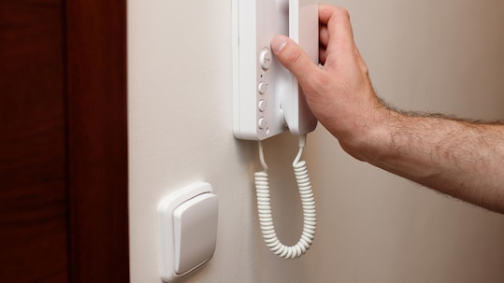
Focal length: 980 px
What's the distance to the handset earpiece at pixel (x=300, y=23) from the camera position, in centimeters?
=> Approx. 96.7 cm.
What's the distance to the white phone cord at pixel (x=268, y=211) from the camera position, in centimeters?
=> Approx. 100.5 cm.
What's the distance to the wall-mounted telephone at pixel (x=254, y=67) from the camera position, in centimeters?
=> Approx. 95.1 cm.
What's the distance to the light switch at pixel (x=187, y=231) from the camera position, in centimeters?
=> Approx. 90.7 cm.
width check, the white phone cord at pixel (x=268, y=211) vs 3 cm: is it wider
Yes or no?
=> Yes.
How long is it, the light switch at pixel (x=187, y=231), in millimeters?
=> Approx. 95 mm.
